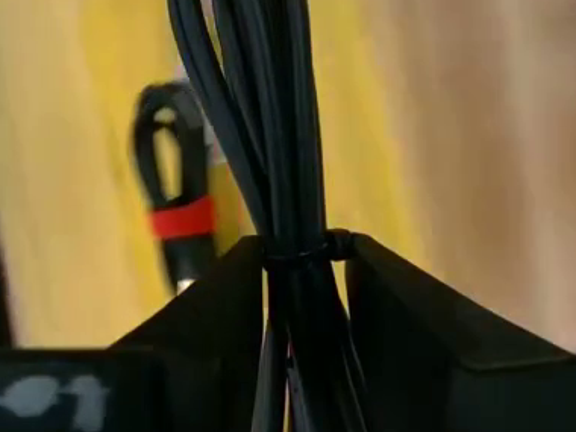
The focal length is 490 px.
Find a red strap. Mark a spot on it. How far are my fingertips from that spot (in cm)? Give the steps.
Where the fingertips would meet: pixel (311, 258), depth: about 11.0 cm
Red strap: pixel (179, 222), depth: about 21.8 cm
Ahead = object depth - fingertip depth = 21.8 - 11.0 = 10.8 cm
Right of the fingertips: about -4.8 cm
Down from the fingertips: about 0.3 cm
Distance = sqrt(ahead^2 + right^2 + down^2) = sqrt(10.8^2 + (-4.8)^2 + 0.3^2) = 11.8 cm
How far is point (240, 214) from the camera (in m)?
0.239
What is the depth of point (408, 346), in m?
0.072
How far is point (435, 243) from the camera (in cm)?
19.9
